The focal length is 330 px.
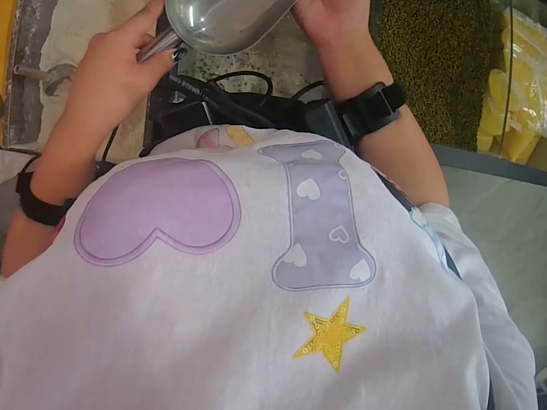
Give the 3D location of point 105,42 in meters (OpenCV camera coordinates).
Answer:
(-0.125, -0.125, 0.205)

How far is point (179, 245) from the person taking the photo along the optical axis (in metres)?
0.14

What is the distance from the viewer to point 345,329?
0.15 meters

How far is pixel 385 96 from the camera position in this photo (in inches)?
10.68

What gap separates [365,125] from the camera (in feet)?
0.94

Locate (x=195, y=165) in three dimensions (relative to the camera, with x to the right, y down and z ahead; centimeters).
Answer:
(-4.0, -2.1, 16.6)

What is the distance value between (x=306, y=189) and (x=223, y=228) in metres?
0.05

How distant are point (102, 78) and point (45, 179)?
3.84 inches

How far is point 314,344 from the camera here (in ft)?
0.46

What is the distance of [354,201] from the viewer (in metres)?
0.17

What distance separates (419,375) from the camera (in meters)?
0.13

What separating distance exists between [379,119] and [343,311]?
190 millimetres

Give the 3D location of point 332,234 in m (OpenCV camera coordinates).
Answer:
(0.029, 0.014, 0.158)

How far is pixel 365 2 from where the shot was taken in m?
0.26

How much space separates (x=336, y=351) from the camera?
14.4cm

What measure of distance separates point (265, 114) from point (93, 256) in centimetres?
21.7
